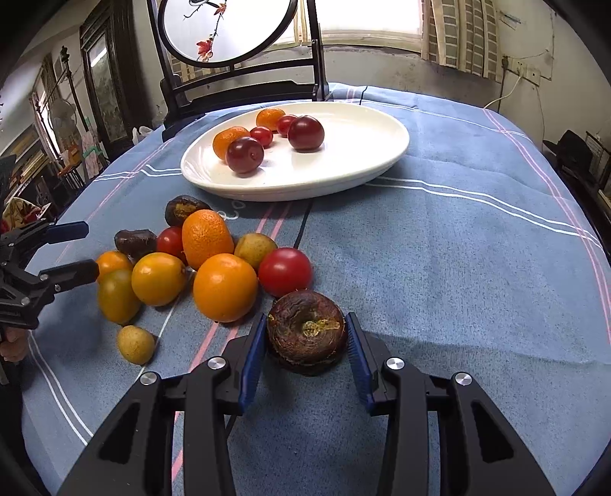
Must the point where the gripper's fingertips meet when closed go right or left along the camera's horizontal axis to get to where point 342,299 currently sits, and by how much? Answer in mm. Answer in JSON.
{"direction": "right", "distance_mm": 20}

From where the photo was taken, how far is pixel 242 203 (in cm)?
20.4

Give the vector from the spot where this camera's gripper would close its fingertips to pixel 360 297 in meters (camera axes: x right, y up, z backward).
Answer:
(0.030, 0.014, -0.004)

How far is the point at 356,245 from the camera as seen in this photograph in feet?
0.518

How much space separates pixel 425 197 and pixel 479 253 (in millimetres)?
70

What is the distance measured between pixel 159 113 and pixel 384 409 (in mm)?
1826

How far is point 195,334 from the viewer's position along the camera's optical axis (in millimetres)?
131

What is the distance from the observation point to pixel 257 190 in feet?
0.512

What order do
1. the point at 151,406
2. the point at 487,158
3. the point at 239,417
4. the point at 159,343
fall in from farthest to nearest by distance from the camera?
1. the point at 487,158
2. the point at 159,343
3. the point at 239,417
4. the point at 151,406

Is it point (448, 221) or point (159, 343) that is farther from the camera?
point (448, 221)

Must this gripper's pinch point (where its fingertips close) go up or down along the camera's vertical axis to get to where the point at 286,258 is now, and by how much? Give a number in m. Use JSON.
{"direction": "up", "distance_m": 0.037}

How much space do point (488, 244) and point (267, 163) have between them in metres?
0.225

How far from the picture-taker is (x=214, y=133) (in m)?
0.273

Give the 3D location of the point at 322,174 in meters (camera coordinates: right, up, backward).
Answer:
(0.015, 0.081, -0.211)

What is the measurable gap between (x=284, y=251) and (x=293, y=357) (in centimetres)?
6.0

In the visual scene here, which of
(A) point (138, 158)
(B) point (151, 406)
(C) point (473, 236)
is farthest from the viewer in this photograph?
(A) point (138, 158)

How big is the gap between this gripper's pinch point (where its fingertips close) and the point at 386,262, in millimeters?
64

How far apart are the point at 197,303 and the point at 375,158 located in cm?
20.6

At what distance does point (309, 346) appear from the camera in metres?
0.101

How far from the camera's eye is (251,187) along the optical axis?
15.6cm

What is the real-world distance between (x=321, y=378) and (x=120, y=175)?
18.52 inches

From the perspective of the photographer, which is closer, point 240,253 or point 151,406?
point 151,406

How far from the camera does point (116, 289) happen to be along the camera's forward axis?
0.403 feet

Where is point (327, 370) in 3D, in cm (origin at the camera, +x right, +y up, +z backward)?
(1.1, -5.6, -11.0)

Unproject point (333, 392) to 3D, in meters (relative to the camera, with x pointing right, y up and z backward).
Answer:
(0.014, -0.066, -0.103)

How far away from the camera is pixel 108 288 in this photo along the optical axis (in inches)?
4.80

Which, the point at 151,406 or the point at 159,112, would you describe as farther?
the point at 159,112
